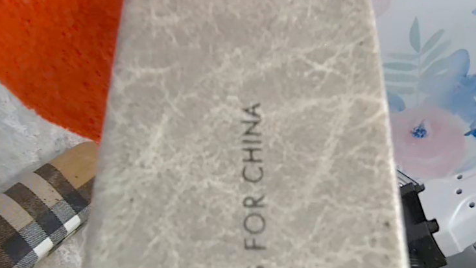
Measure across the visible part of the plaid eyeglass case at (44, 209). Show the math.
True size ≈ 6.3 cm
Edges: (19, 179), (67, 237)
Size in pixels = √((67 − 19)² + (237 − 179)²) = 75 px
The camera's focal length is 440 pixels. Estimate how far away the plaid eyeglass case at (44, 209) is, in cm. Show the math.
Distance from the camera = focal length × true size / size in pixels = 440 × 6.3 / 75 = 37.0 cm
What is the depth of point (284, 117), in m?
0.103
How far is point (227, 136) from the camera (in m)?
0.100
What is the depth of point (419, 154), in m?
0.778
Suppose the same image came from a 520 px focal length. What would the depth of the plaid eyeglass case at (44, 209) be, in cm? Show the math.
Distance from the camera = focal length × true size / size in pixels = 520 × 6.3 / 75 = 43.7 cm
